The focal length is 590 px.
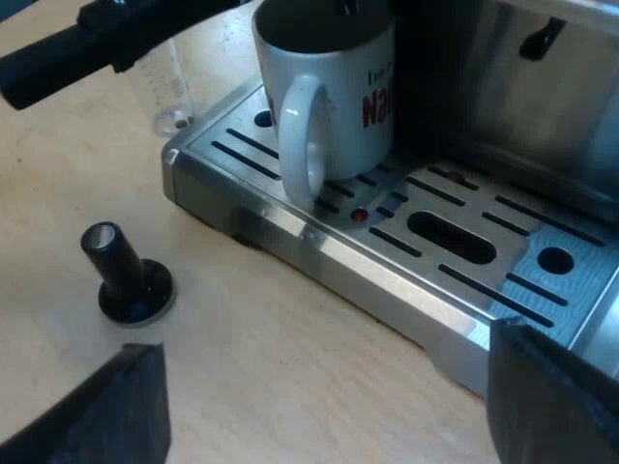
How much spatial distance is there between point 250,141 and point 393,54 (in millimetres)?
124

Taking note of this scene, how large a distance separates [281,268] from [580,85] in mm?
217

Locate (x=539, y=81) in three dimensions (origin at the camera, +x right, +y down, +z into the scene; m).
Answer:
(0.124, -0.090, 0.334)

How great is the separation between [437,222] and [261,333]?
5.23 inches

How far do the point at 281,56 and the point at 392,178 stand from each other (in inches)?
4.35

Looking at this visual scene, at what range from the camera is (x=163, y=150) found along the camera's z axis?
424 mm

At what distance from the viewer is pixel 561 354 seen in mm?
99

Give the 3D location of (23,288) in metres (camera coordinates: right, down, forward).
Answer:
(-0.210, 0.033, 0.425)

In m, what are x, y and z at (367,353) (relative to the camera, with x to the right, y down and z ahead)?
(0.030, 0.069, 0.368)

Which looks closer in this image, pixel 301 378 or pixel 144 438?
pixel 144 438

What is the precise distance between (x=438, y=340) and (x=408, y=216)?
0.08 meters

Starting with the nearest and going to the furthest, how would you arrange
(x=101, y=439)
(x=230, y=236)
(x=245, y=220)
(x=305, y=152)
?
(x=101, y=439)
(x=305, y=152)
(x=245, y=220)
(x=230, y=236)

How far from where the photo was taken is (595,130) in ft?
1.08

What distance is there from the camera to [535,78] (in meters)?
0.33

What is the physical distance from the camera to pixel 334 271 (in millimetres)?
362

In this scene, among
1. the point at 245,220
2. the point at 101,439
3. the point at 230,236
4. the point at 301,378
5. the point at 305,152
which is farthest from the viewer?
the point at 230,236

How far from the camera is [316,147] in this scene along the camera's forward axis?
0.36 m

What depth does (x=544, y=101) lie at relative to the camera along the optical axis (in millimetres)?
339

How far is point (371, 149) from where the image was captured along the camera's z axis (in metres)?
0.37

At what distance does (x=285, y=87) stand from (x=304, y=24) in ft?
0.12

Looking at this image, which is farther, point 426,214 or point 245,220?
point 245,220

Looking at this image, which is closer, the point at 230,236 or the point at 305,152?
the point at 305,152

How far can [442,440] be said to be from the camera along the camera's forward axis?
0.33 metres
